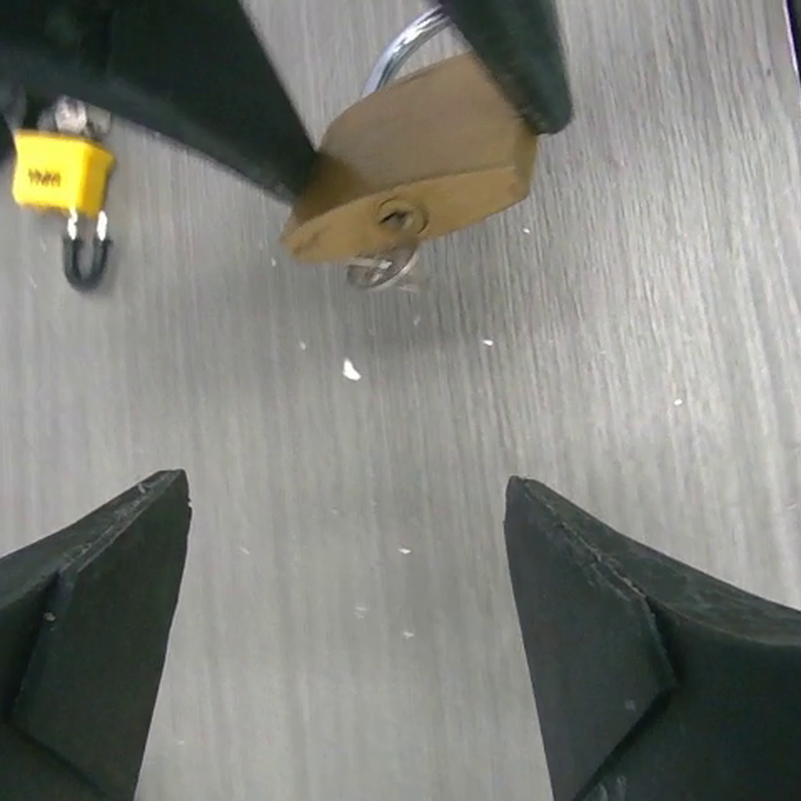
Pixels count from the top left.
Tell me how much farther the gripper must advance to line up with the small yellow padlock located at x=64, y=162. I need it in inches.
10in.

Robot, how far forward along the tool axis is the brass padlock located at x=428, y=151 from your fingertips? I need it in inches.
3in.

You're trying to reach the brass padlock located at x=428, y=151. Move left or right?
Right.

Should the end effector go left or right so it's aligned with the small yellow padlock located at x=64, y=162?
Left.

